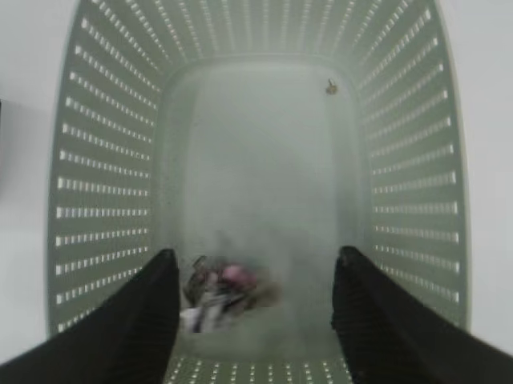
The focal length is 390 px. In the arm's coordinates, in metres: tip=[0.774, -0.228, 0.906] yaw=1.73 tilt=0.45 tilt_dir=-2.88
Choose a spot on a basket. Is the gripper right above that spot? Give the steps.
Basket: at (105, 160)
Spot straight below the gripper: (260, 221)
Gap right in the picture ≈ -0.073 m
Gap up in the picture ≈ 0.035 m
Picture right, in the arm's axes = (cos(yaw), sin(yaw)) = (cos(1.73), sin(1.73)) = (-0.159, 0.987)
Picture up, in the arm's axes = (-sin(yaw), cos(yaw)) = (-0.987, -0.159)
Move = gap right * picture right + gap up * picture up = -0.073 * (-0.159, 0.987) + 0.035 * (-0.987, -0.159) = (-0.023, -0.078) m
Target = tip + move = (0.774, -0.228) + (-0.023, -0.078) = (0.751, -0.306) m
Length of the move = sqrt((-0.023)^2 + (-0.078)^2) = 0.081 m
Lined up (within 0.02 m)? 0.081 >= 0.02, so no
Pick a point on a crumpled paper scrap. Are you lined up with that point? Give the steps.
Crumpled paper scrap: at (225, 292)
Spot straight below the gripper: (260, 221)
Gap right in the picture ≈ -0.019 m
Gap up in the picture ≈ -0.036 m
Picture right, in the arm's axes = (cos(yaw), sin(yaw)) = (cos(1.73), sin(1.73)) = (-0.159, 0.987)
Picture up, in the arm's axes = (-sin(yaw), cos(yaw)) = (-0.987, -0.159)
Move = gap right * picture right + gap up * picture up = -0.019 * (-0.159, 0.987) + (-0.036) * (-0.987, -0.159) = (0.039, -0.013) m
Target = tip + move = (0.774, -0.228) + (0.039, -0.013) = (0.813, -0.241) m
Length of the move = sqrt(0.039^2 + (-0.013)^2) = 0.041 m
Lined up (within 0.02 m)? 0.041 >= 0.02, so no
